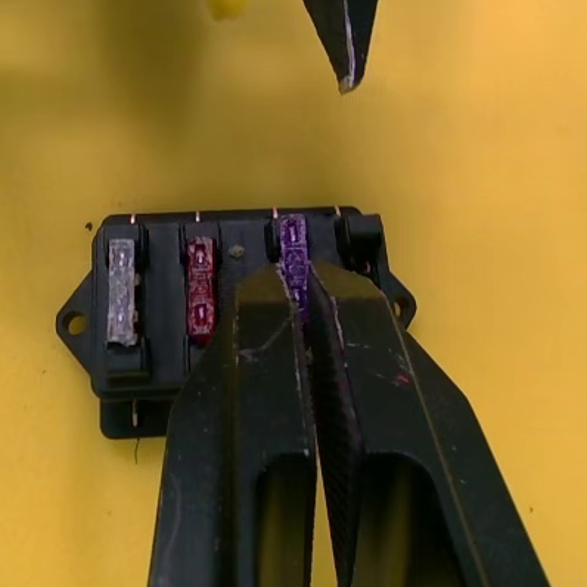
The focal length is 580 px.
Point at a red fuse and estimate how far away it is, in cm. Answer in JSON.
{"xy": [201, 248], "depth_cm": 12.8}
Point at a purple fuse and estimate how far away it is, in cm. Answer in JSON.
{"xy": [295, 263], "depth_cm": 10.4}
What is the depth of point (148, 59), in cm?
15.5
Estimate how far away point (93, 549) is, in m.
0.118
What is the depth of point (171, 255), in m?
0.129
